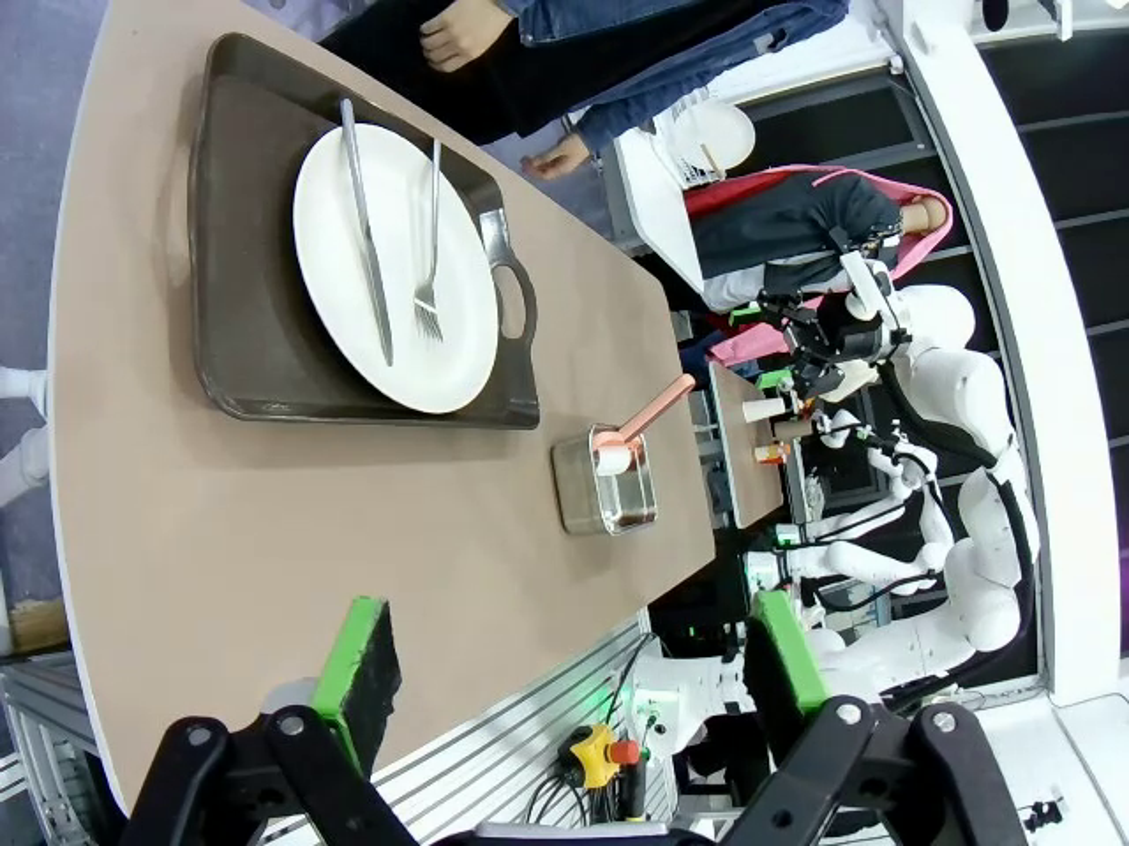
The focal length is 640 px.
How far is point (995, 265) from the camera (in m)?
3.770
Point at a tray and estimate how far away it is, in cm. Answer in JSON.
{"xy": [269, 360], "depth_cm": 38.5}
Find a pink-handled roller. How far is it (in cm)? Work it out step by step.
Location: (609, 439)
Endpoints: (601, 447), (694, 382)
Span in the image = sqrt((694 - 601)^2 + (447 - 382)^2) = 113 px
Real span ≈ 13.4 cm
Distance from the camera = focal length * real span / span in the image = 640 * 13.4 / 113 = 75.9 cm
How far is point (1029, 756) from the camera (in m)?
2.936
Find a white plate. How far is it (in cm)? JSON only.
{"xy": [715, 124], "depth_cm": 178.9}
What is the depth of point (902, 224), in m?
1.858
